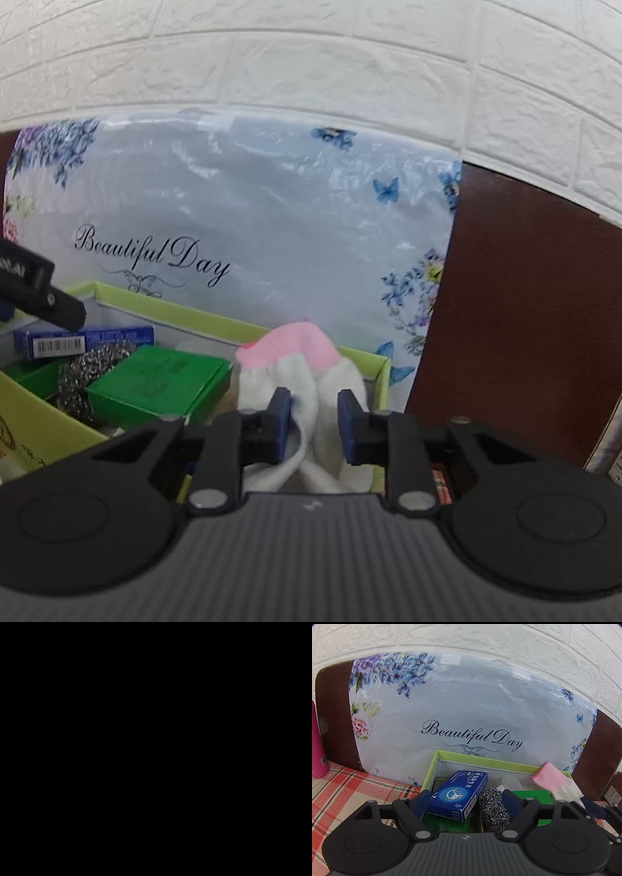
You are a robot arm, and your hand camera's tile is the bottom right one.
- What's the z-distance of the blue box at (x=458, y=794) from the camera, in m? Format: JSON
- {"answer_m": 0.18}
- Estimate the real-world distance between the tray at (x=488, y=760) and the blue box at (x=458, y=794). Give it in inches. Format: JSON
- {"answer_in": 4}
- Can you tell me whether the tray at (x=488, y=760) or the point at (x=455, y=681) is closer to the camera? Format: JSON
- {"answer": "point at (x=455, y=681)"}
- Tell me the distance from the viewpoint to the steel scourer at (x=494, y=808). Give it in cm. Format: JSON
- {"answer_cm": 18}
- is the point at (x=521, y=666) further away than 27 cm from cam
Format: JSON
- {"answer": false}
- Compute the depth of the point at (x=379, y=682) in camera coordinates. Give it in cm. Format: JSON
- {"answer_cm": 19}
